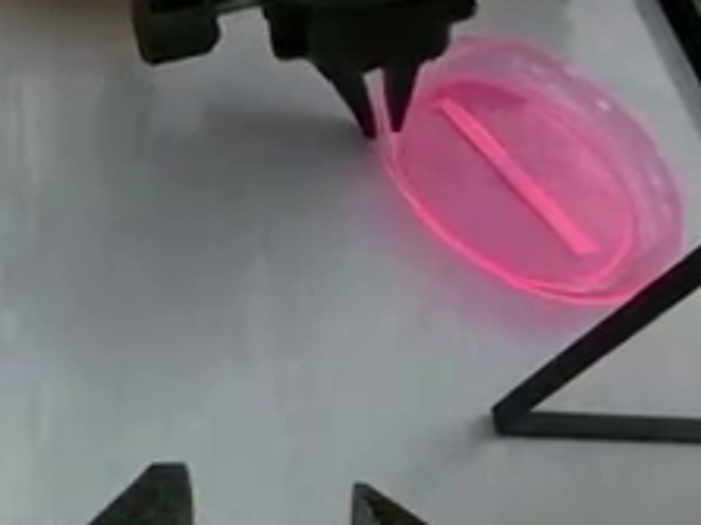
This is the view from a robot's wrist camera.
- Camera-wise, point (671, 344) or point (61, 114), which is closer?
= point (61, 114)
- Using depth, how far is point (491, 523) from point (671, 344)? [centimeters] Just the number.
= 14.2
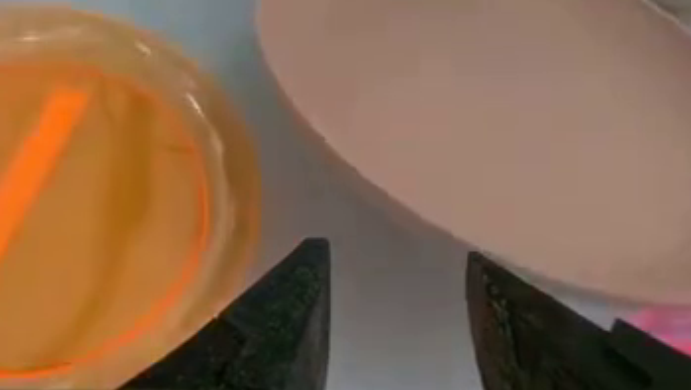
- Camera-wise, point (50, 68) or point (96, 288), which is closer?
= point (96, 288)
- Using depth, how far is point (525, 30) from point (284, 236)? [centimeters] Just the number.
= 14.6
